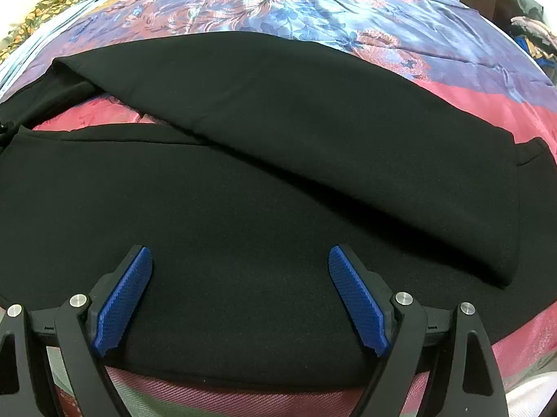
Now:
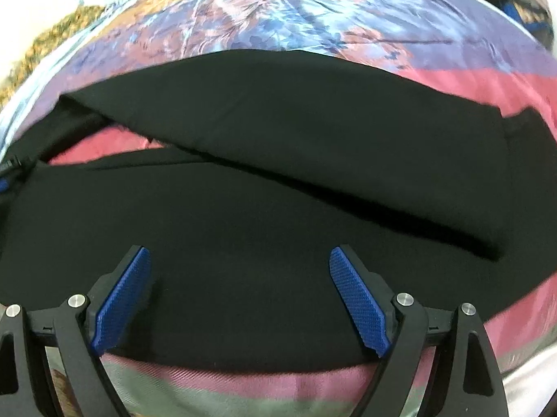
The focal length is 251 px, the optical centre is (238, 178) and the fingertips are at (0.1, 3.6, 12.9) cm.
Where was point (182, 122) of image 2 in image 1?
[181, 98]
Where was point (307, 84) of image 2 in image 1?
[322, 76]
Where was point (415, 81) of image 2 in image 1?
[430, 92]
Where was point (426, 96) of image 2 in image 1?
[440, 108]
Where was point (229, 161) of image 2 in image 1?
[227, 147]
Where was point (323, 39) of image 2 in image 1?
[338, 35]
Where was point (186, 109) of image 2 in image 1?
[186, 85]
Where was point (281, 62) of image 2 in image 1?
[293, 49]
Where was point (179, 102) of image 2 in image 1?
[180, 77]
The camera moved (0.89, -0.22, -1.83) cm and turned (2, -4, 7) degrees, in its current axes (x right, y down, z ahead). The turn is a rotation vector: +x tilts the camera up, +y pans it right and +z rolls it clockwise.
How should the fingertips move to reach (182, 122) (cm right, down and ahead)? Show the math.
Match in image 1: (181, 98)
Lens distortion: small
Corrected for the turn = (181, 98) rotated by (-2, 4, -7) degrees = (191, 115)
Shift in x = 191 − 182 = 9 px, too small to triangulate
Depth by eye ≈ 21.0 cm
Right of the camera ≈ -4.9 cm
Down from the camera ≈ -4.9 cm
Offset = (right, down, depth) − fingertips = (-4.9, -4.9, 21.0) − (0.1, 3.6, 12.9) = (-5.0, -8.5, 8.1) cm
Between the fingers? no
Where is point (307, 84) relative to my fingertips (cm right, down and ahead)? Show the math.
Match in image 1: (322, 76)
Lens distortion: noticeable, but triangulation still works here
Corrected for the turn = (322, 76) rotated by (-2, 4, -7) degrees = (328, 73)
Shift in x = 328 − 307 = 21 px
Pixels from centre = 328 − 238 = 90 px
Depth = (focal length × move right − pixels from centre × move ahead) / shift = (251 × 0.89 − 90 × (-1.83)) / 21 = (223.39 − (-164.7)) / 21 = 388.09 / 21 = 18.5 cm
Right of the camera ≈ 5.5 cm
Down from the camera ≈ -7.5 cm
Offset = (right, down, depth) − fingertips = (5.5, -7.5, 18.5) − (0.1, 3.6, 12.9) = (5.4, -11.1, 5.6) cm
Between the fingers? no
